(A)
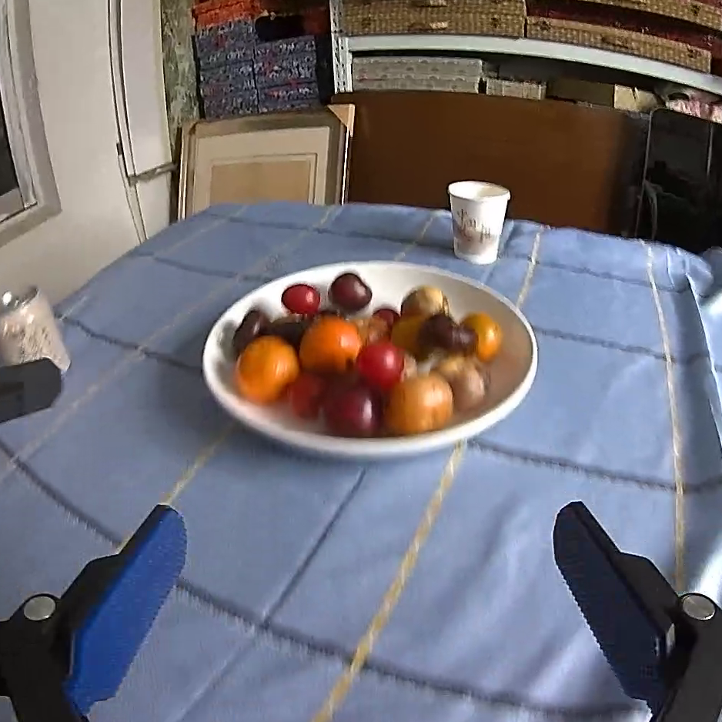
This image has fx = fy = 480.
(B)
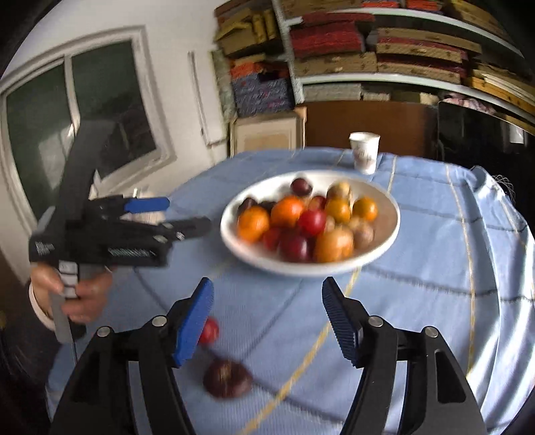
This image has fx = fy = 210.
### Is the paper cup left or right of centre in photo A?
right

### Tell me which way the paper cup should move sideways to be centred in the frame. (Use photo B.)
left

